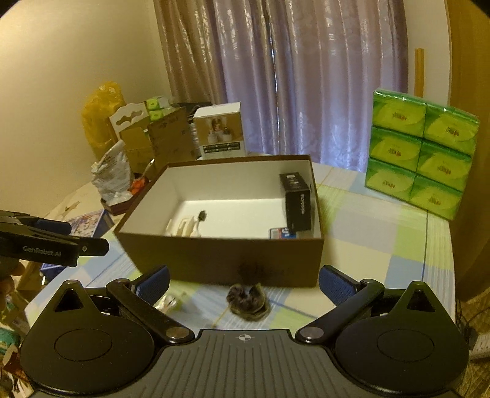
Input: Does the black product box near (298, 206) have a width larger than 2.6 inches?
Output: no
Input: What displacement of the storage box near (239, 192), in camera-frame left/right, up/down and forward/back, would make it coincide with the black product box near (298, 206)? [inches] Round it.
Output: right 4 inches; down 1 inch; back 6 inches
